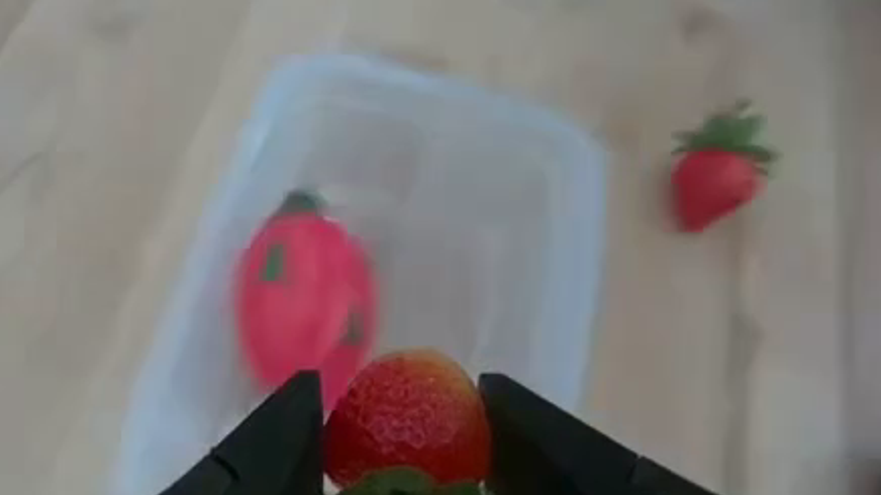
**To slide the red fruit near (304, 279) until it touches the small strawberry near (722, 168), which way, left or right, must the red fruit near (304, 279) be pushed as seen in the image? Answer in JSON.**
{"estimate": "right"}

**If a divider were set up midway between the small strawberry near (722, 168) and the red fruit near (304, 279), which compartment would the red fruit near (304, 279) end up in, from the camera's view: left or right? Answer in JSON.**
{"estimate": "left"}

